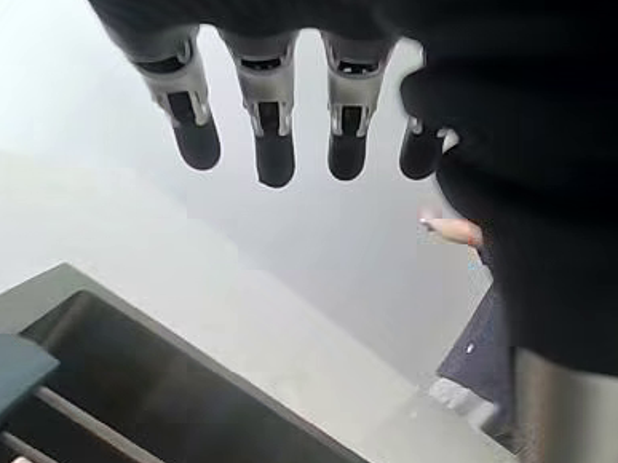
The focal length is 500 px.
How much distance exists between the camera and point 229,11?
8.2 cm

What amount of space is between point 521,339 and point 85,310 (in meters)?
0.348

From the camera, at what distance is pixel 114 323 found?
36.5 centimetres

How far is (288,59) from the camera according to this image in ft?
0.452

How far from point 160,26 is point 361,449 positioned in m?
0.485

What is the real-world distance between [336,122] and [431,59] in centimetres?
11.2

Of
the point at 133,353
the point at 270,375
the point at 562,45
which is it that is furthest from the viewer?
the point at 270,375

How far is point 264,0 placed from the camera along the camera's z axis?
0.078 m

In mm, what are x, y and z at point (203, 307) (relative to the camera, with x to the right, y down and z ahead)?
(-111, 81, 534)

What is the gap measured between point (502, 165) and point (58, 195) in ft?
1.718

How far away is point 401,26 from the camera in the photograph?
0.061 meters

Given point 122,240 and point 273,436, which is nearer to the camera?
point 273,436

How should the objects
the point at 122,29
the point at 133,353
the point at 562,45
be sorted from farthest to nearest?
1. the point at 133,353
2. the point at 122,29
3. the point at 562,45

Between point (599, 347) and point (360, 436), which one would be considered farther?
point (360, 436)

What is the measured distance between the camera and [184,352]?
0.378 metres

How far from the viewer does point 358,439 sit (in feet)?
1.691

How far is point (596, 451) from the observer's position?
64mm

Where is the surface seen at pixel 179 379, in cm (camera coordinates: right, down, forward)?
(-9.6, 11.1, 37.5)

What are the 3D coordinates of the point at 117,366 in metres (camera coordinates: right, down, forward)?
(-0.137, 0.097, 0.364)

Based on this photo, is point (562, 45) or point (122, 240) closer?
point (562, 45)

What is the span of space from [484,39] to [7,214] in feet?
1.342

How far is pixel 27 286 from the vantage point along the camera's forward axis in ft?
1.013
